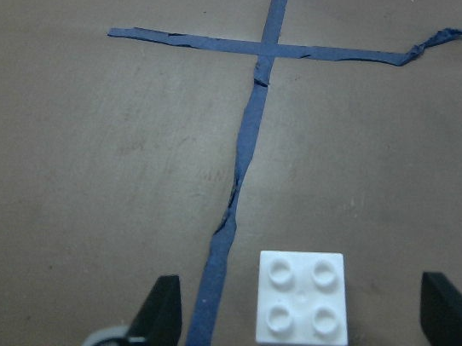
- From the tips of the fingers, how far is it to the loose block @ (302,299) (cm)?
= 1.6
